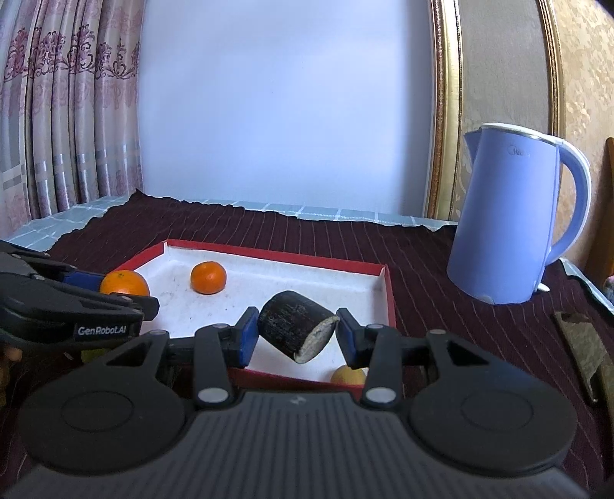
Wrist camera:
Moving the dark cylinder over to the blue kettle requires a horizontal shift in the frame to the right.
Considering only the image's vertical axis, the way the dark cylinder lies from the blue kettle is down.
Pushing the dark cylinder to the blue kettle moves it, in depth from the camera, farther
